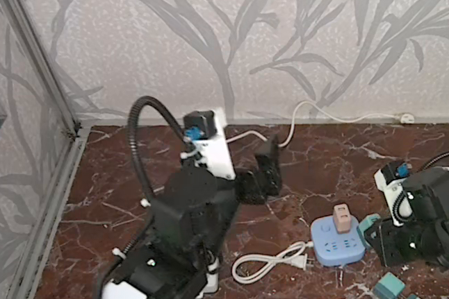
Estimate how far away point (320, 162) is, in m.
1.179
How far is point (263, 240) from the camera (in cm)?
104.4
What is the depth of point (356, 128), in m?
1.252
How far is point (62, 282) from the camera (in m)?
0.982
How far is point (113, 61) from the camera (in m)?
1.152
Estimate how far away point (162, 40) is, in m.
1.111
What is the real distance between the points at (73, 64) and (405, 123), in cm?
78.9
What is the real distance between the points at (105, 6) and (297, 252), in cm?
63.1
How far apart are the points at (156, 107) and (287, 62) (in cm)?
64.0
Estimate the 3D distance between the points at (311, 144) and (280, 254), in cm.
30.9
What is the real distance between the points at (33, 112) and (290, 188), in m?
0.594
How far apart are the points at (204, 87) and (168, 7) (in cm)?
22.2
